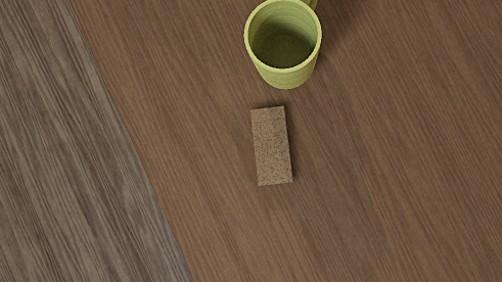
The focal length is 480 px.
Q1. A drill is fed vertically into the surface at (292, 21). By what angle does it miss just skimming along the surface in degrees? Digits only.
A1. 2

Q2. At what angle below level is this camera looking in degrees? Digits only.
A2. 82

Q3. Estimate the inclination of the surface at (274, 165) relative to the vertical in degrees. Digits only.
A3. 90

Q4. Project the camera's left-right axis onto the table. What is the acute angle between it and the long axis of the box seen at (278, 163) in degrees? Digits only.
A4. 84

